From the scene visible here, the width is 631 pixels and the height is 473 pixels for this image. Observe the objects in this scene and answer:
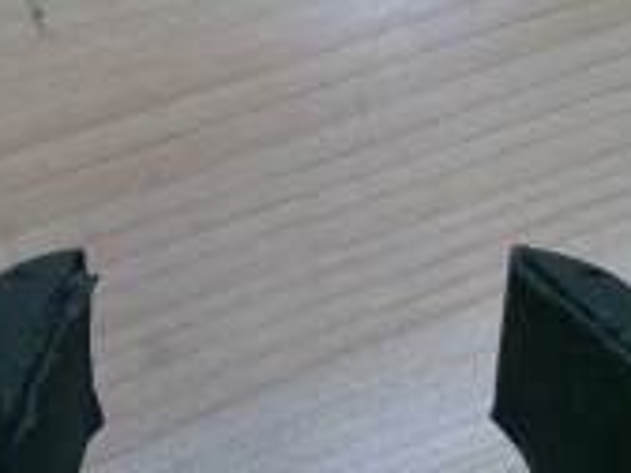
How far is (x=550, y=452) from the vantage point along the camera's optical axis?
95 millimetres

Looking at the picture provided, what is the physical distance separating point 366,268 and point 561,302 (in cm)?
8.0

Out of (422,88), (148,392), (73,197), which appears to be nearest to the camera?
(148,392)

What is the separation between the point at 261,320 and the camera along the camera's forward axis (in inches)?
6.33

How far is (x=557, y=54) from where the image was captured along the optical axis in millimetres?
209

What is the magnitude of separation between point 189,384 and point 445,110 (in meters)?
0.090

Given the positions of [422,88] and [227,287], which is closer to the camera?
[227,287]

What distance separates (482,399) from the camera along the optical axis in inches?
6.12

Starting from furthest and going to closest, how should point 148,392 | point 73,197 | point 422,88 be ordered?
point 422,88 > point 73,197 > point 148,392

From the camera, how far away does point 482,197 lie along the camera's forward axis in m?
0.182

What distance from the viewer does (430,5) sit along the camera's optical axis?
0.216 meters

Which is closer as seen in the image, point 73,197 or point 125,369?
point 125,369

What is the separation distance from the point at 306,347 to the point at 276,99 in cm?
6.5

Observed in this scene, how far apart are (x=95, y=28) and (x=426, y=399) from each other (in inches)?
4.85

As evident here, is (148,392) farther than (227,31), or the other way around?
(227,31)

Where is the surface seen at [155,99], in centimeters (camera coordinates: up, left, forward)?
(3.2, 3.8, 19.2)

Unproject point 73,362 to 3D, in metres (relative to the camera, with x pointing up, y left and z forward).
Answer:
(-0.014, 0.028, 0.089)

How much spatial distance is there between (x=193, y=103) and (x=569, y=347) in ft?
0.407

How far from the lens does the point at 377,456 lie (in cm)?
14.7

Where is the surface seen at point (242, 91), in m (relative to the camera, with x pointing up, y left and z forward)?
(0.034, 0.018, 0.195)

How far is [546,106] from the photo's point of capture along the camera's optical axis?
19.8cm

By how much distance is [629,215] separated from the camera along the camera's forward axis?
7.17 inches

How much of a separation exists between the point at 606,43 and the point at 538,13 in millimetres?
18
